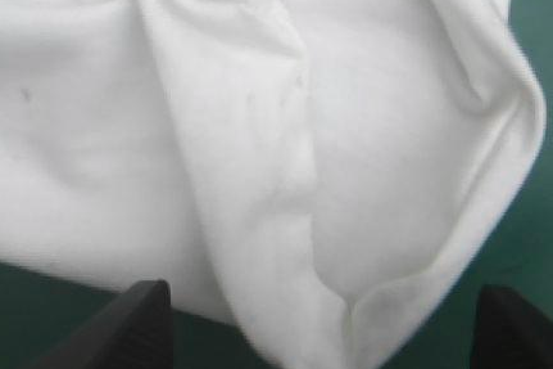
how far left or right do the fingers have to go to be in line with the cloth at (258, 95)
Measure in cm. left: 1.3 cm
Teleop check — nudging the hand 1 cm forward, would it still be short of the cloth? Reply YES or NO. YES
